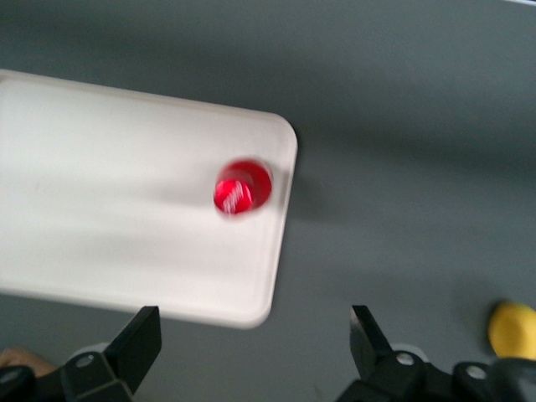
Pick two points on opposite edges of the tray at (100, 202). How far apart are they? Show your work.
Actual size ≈ 27.8 cm
Edge pixels: (116, 309), (151, 95)
Size in pixels = √((151 - 116)² + (309 - 95)²) = 217 px
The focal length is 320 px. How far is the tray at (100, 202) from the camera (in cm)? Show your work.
Depth = focal length · actual size / size in pixels = 320 · 27.8 / 217 = 41.0 cm
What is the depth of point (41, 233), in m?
0.405
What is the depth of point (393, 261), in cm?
41.9
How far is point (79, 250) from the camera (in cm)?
40.9
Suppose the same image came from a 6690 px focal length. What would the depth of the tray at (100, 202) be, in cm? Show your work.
Depth = focal length · actual size / size in pixels = 6690 · 27.8 / 217 = 857.1 cm
